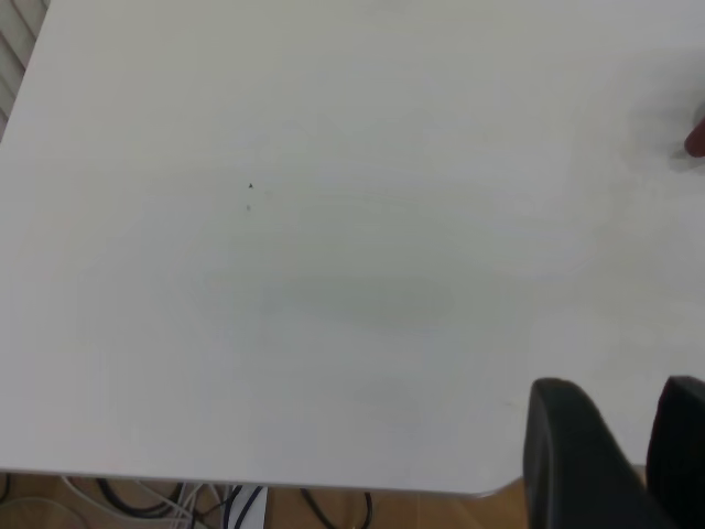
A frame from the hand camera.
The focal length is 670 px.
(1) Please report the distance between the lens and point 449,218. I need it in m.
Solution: It's roughly 0.530 metres from the lens.
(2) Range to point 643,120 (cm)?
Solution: The depth is 57.4 centimetres.
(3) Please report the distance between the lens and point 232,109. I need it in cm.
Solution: It's about 58.3 centimetres away.
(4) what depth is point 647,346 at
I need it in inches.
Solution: Around 18.9 inches.
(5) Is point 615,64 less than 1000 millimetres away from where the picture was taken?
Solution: Yes.
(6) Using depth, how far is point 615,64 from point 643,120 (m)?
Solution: They're about 0.065 metres apart.
